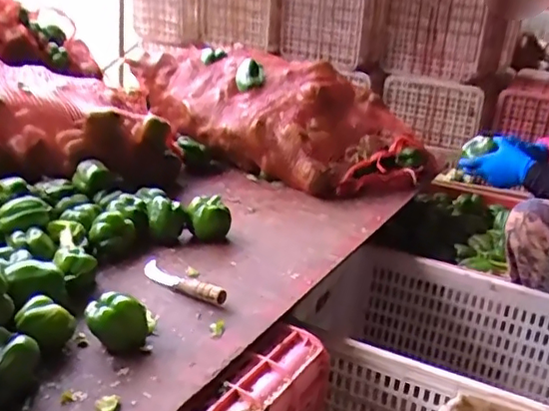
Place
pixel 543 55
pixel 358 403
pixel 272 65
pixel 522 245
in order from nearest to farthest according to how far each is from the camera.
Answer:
1. pixel 358 403
2. pixel 522 245
3. pixel 272 65
4. pixel 543 55

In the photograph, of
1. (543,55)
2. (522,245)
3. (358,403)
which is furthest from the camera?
(543,55)

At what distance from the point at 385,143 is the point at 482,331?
52.0 cm

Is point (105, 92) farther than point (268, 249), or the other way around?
point (105, 92)

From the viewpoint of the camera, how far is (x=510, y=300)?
1168mm

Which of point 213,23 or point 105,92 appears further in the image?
point 213,23

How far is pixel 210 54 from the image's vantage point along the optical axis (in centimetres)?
157.9

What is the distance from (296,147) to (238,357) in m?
0.63

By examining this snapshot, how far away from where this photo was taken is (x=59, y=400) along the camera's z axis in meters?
0.69

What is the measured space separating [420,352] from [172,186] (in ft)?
2.23

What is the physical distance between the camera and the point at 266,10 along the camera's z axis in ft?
7.30

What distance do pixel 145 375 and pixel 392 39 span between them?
169.0 centimetres

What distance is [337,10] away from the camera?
2033 mm

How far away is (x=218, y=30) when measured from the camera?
95.20 inches

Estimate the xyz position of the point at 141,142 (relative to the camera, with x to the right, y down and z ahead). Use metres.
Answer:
(-0.291, -0.138, 1.255)

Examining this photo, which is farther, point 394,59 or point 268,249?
point 394,59

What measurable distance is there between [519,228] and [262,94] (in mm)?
800

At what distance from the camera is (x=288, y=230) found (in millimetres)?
1116

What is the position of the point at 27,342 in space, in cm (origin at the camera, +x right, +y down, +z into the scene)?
(-29.2, 16.2, 67.9)

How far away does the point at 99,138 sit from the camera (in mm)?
1193

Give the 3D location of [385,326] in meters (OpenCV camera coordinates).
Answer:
(0.252, 0.275, 1.303)

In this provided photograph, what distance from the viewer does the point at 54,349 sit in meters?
0.76

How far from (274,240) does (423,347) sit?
472mm
